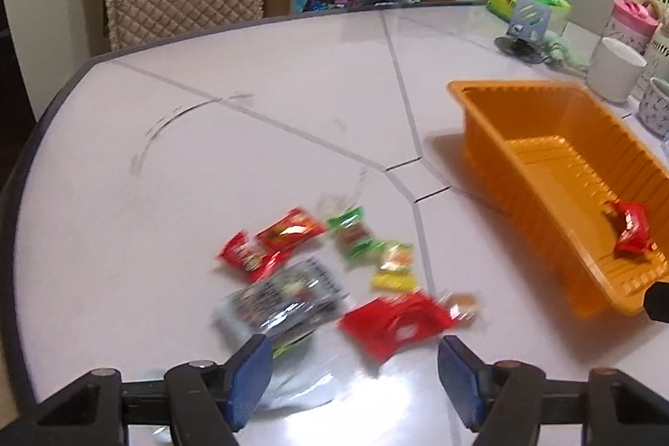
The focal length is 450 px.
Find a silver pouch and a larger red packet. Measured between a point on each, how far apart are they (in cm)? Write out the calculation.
Silver pouch: at (284, 301), depth ≈ 28.5 cm
Larger red packet: at (397, 322), depth ≈ 28.3 cm
Gap in the image plane ≈ 7.4 cm
Depth gap = 28.5 - 28.3 = 0.2 cm
Distance = sqrt(gap in the image plane^2 + depth gap^2) = sqrt(7.4^2 + 0.2^2) = 7.4 cm
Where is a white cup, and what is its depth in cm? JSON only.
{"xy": [616, 67], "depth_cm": 57.5}
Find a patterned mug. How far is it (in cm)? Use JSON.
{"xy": [663, 107], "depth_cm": 54.5}
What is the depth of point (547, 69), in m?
0.650
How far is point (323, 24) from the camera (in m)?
0.613
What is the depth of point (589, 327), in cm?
33.6
